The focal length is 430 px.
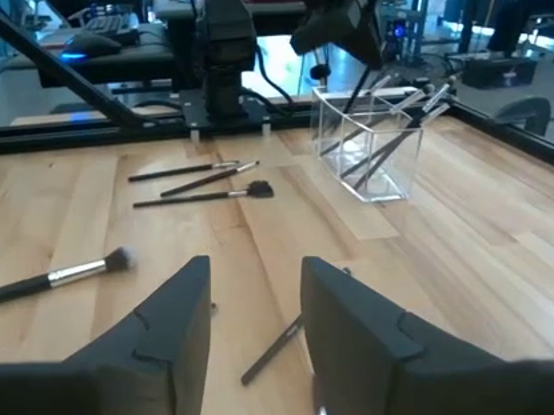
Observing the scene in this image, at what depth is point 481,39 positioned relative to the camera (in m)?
4.24

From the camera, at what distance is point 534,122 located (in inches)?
26.33

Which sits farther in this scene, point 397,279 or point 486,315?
point 397,279

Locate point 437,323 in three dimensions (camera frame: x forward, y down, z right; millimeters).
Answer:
(322, 81, 110)

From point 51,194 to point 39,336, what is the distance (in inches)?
9.13

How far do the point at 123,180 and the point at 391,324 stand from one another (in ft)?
1.56

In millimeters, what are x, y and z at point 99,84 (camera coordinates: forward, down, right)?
(866, -258, -373)

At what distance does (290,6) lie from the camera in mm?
953

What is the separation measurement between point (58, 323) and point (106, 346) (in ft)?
0.93

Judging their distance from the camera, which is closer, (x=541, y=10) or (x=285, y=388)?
(x=285, y=388)

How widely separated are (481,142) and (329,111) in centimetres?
24.4

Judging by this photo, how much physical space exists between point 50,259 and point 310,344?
1.107 ft

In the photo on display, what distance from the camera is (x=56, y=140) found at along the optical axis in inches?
22.94

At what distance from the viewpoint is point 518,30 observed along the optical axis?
4120mm

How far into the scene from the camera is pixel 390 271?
0.37 metres

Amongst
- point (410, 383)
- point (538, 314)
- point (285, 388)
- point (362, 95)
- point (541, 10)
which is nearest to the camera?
point (410, 383)

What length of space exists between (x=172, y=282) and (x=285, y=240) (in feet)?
1.05

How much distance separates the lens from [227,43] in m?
0.58

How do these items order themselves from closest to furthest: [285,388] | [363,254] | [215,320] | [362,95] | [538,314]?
[285,388] → [215,320] → [538,314] → [363,254] → [362,95]

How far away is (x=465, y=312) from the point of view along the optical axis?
33.3cm

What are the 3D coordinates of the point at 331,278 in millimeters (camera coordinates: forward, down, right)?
(94, 15, 11)

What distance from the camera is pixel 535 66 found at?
429.2cm

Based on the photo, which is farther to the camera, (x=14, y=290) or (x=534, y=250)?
(x=534, y=250)
